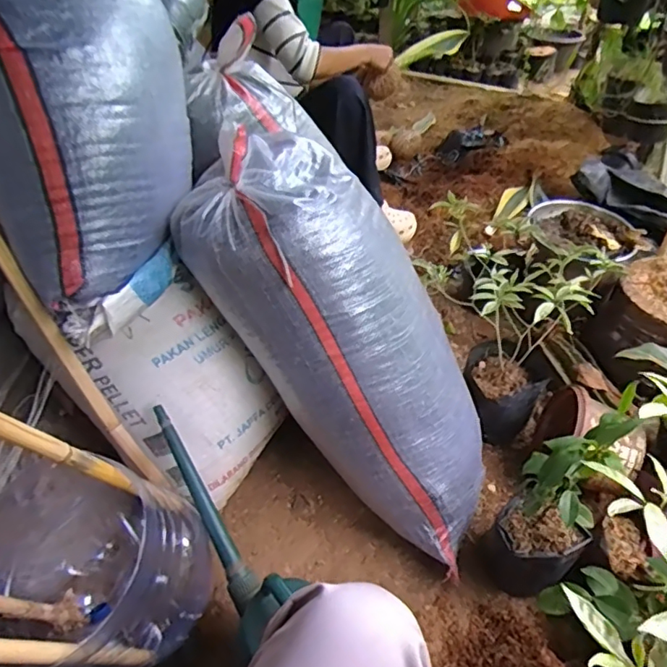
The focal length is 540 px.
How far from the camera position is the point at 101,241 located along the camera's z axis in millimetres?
710

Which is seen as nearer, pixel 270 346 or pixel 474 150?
pixel 270 346

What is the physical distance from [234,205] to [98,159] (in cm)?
17.8

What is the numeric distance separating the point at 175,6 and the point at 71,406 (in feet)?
3.925

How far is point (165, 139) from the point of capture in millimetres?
776

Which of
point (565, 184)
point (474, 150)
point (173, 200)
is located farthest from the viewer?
point (474, 150)

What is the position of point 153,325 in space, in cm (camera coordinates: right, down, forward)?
(-27.9, -1.3, 83.7)

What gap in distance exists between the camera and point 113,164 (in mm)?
697

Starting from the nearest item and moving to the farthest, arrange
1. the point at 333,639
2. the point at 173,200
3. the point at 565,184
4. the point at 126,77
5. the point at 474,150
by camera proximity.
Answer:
the point at 333,639 < the point at 126,77 < the point at 173,200 < the point at 565,184 < the point at 474,150

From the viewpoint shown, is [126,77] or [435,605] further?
[435,605]

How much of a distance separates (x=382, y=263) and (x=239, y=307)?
8.12 inches

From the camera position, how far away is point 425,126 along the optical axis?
2.279 meters

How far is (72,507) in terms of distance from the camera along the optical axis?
2.623 feet

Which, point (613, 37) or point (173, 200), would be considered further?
point (613, 37)

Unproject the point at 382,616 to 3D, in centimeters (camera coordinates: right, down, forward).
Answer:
(3.8, 22.2, 42.5)

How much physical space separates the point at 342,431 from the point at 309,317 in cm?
18.5

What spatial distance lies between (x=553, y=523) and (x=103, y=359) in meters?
0.731

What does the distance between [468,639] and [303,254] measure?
621mm

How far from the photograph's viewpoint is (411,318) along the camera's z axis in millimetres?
779

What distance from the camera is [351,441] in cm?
79.8

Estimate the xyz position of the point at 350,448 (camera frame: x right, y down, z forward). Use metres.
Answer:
(0.025, 0.171, 0.805)

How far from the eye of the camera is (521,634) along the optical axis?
810 mm

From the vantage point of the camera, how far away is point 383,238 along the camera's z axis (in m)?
0.791
